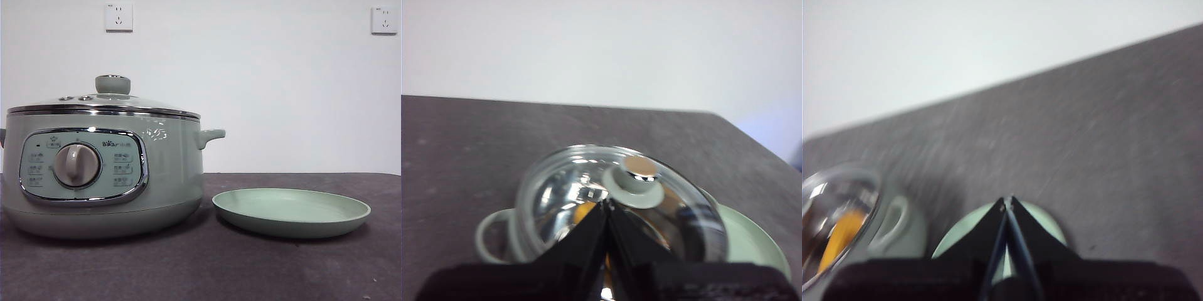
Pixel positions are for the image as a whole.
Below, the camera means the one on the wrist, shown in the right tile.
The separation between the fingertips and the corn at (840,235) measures 16 inches.
